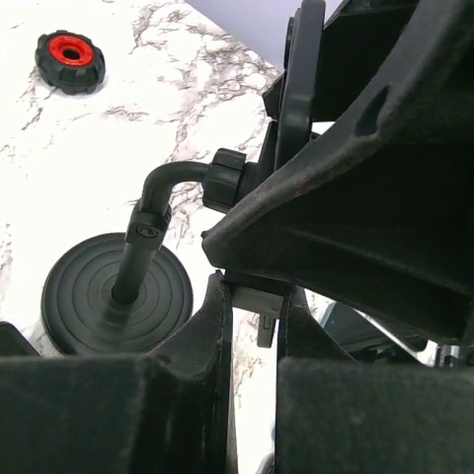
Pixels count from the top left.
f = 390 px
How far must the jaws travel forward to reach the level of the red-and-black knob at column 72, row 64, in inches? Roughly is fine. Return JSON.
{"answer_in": 10}
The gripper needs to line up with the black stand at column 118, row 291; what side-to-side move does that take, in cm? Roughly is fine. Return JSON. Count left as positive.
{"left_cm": 11}
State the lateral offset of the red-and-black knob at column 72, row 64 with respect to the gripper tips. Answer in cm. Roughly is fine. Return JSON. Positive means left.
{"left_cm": 18}
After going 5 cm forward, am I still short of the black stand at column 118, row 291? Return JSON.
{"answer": true}
